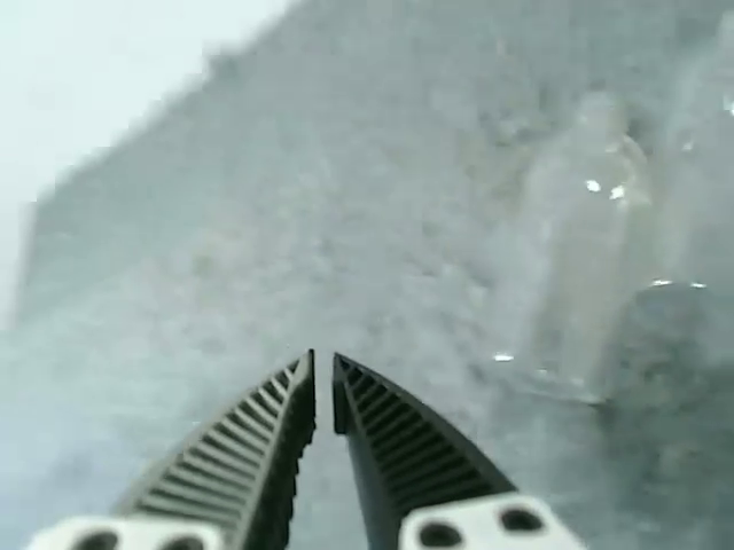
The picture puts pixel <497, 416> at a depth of 185 millimetres.
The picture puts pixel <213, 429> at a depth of 96 millimetres.
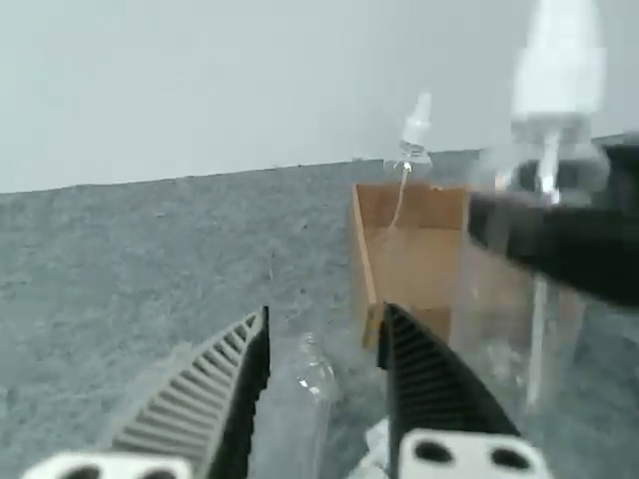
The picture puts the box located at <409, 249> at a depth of 494 millimetres.
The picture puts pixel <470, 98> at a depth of 647 millimetres.
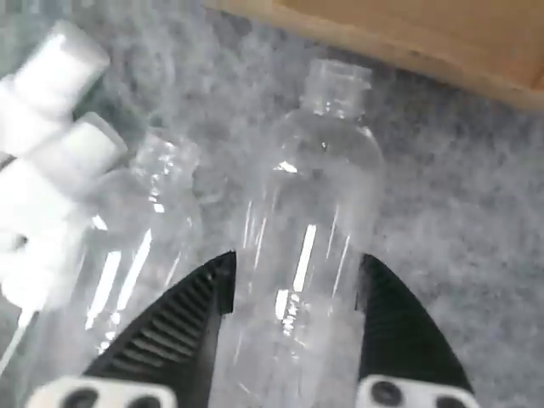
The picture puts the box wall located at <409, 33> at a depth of 124 millimetres.
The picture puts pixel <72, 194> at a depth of 144 millimetres.
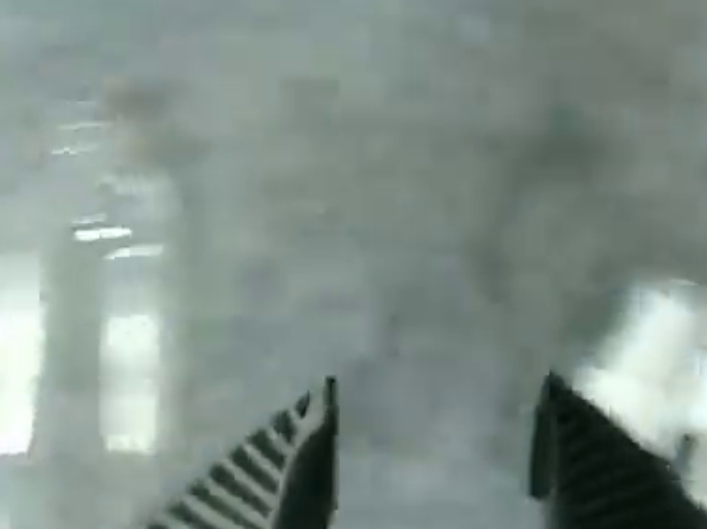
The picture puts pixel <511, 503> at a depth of 185 millimetres.
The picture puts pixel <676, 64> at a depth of 231 millimetres.
